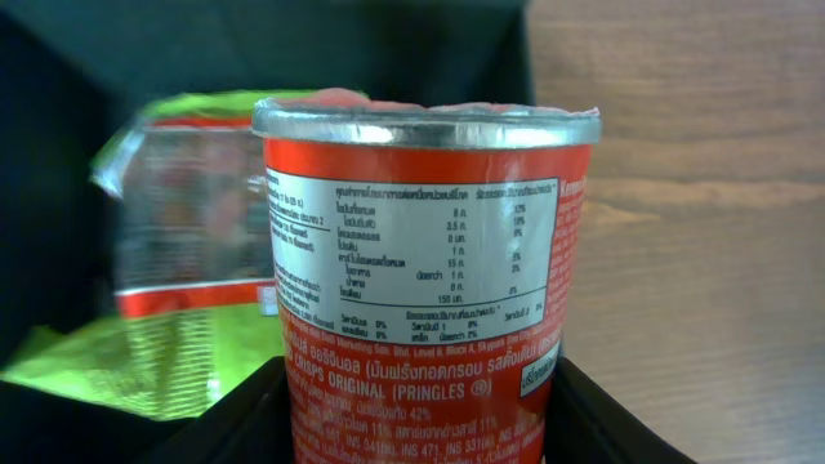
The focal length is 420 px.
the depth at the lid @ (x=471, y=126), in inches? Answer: 2
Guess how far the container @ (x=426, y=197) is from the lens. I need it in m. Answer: 0.06
